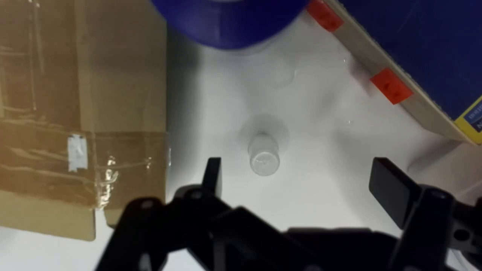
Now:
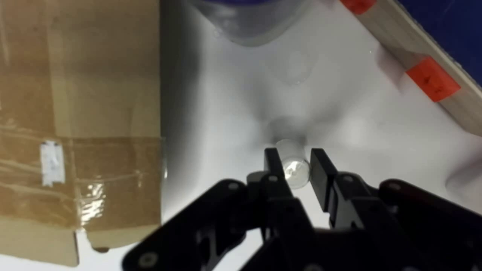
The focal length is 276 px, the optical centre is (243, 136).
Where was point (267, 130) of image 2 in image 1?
[256, 125]
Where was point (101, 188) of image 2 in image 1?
[117, 173]
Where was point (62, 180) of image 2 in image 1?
[85, 167]
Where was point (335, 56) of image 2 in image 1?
[313, 64]
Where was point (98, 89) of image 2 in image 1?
[116, 92]
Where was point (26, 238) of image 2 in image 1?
[52, 216]
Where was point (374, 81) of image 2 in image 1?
[346, 85]
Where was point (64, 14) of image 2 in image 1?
[91, 33]
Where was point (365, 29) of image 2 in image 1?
[338, 41]
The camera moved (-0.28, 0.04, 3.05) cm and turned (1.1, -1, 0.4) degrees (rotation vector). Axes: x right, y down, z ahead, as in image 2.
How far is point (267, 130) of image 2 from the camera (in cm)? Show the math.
Match in image 1: (256, 125)
Lens distortion: small
With the camera's turn undone = (256, 125) rotated by (-1.1, 1, -0.4) degrees = (261, 130)
Parallax in x = 261 - 267 = -6 px, too small to triangulate
Depth ≈ 18.7 cm
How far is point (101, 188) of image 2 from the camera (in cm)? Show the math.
Match in image 1: (117, 173)
Lens distortion: small
With the camera's turn undone = (117, 173) rotated by (-1.1, 1, -0.4) degrees = (123, 179)
Parallax in x = 123 - 101 = 22 px
Pixels from centre = 123 - 243 = -120 px
Depth = (focal length · move right - pixels from centre · move ahead) / parallax = (276 · (-0.28) - (-120) · 3.05) / 22 = (-77.28 - (-366)) / 22 = 288.72 / 22 = 13.1 cm
